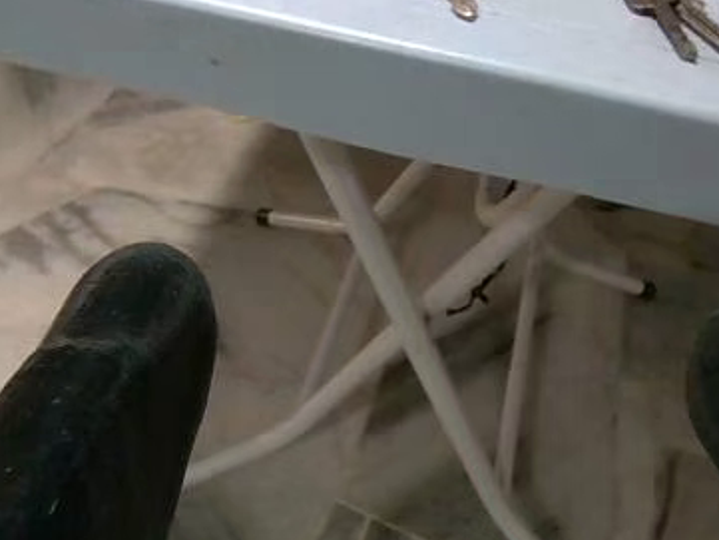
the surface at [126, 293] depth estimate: 8.8 centimetres
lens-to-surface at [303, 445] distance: 93.2 centimetres
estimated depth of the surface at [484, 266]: 57.4 centimetres
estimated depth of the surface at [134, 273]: 9.2 centimetres
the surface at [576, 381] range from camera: 99.1 centimetres
